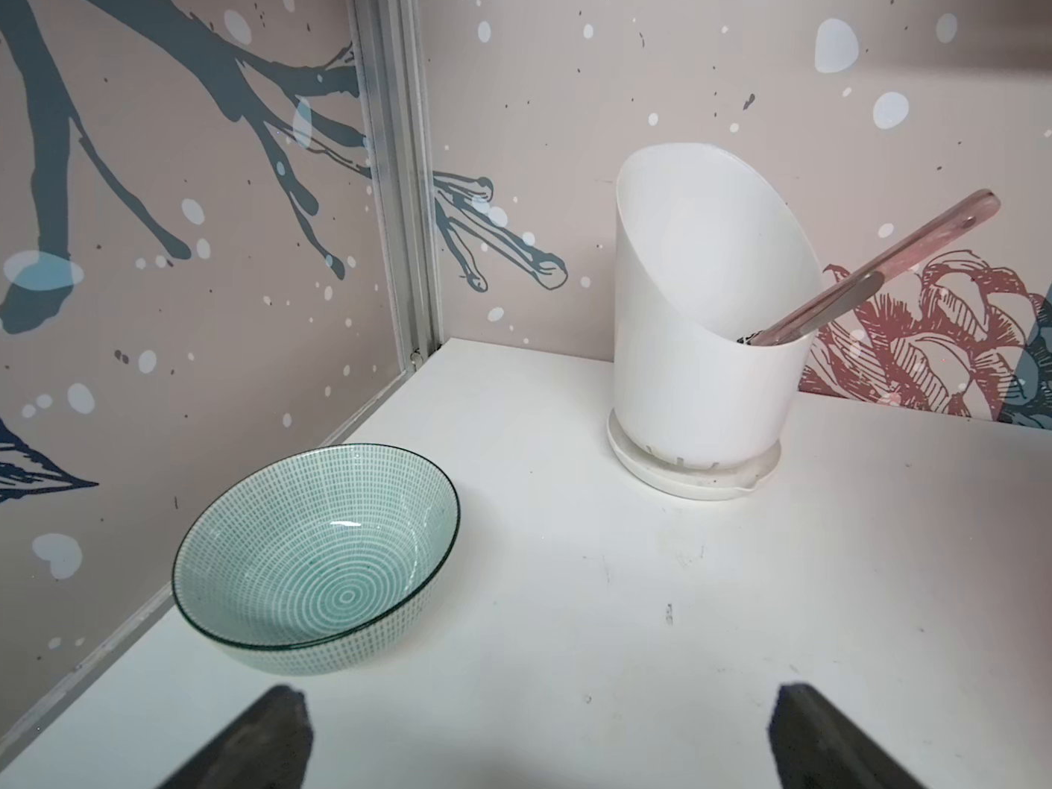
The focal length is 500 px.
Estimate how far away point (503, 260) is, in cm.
51.0
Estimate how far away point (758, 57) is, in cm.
38.4
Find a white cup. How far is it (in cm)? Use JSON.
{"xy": [718, 267], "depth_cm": 33.4}
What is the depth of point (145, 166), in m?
0.276
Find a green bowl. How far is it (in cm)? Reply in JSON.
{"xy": [310, 558], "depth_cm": 24.9}
